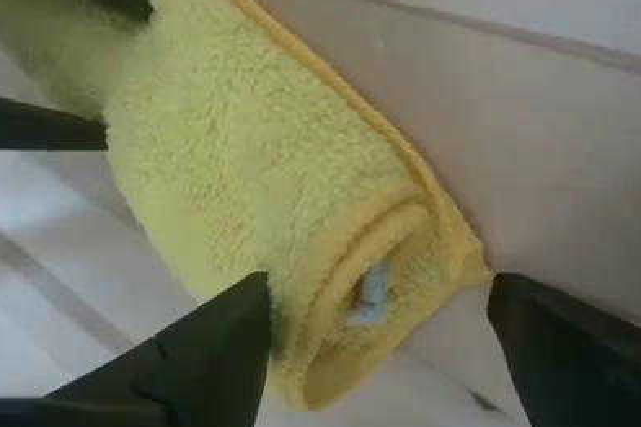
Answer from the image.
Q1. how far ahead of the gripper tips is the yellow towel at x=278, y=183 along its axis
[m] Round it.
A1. 0.01m

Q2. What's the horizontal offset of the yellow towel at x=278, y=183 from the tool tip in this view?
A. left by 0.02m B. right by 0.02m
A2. A

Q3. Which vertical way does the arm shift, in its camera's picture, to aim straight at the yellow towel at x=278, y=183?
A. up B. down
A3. A

